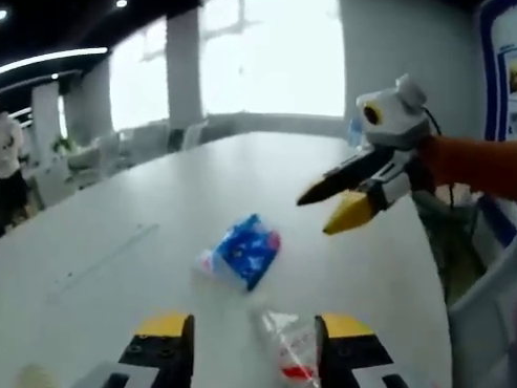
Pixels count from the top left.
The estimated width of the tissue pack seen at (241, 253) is eight centimetres.
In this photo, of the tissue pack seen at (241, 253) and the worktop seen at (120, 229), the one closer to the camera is the tissue pack.
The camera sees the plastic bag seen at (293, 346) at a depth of sixteen centimetres.
